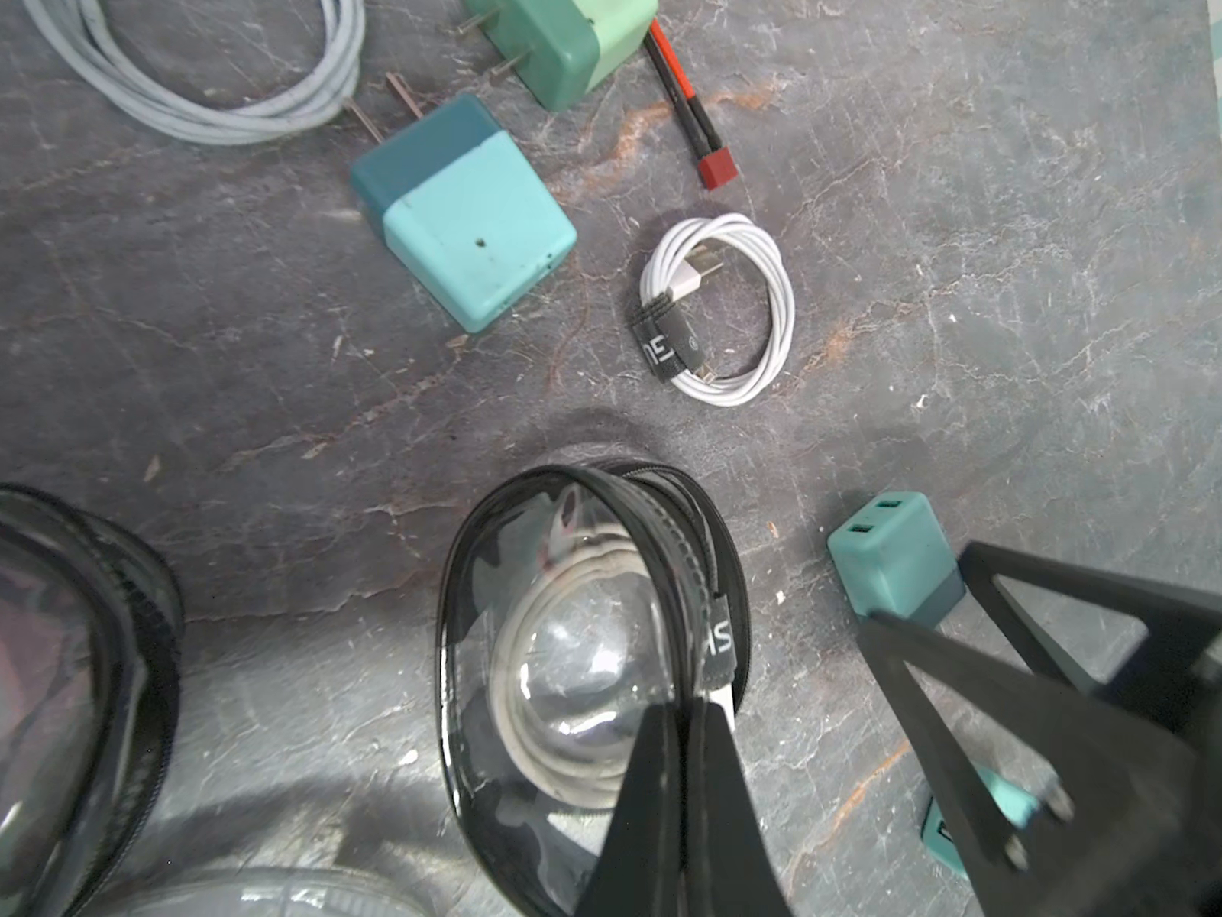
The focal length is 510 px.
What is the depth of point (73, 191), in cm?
12.3
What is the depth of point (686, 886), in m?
0.063
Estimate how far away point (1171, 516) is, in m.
0.343
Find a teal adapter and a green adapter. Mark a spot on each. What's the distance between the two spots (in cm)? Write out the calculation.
Teal adapter: at (459, 205), depth ≈ 13.5 cm
Green adapter: at (566, 43), depth ≈ 15.1 cm
Difference across the image ≈ 5.7 cm
Depth difference = 15.1 - 13.5 = 1.6 cm
Distance = √(difference across the image² + depth difference²) = √(5.7² + 1.6²) = 5.9 cm
